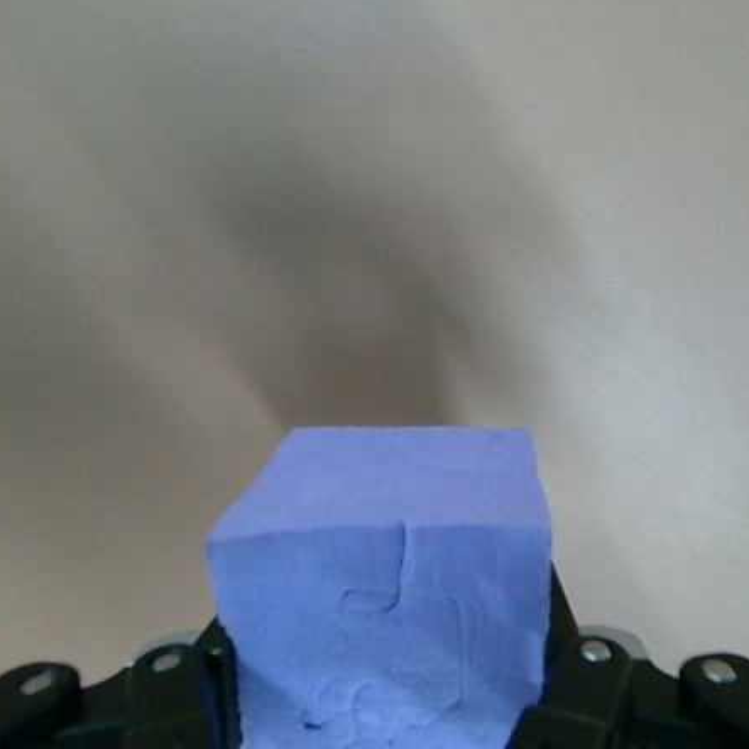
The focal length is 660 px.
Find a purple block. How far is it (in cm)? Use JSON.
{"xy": [381, 572], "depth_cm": 11.0}
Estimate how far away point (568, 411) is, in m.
0.254
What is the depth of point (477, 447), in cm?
15.0
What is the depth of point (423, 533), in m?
0.109
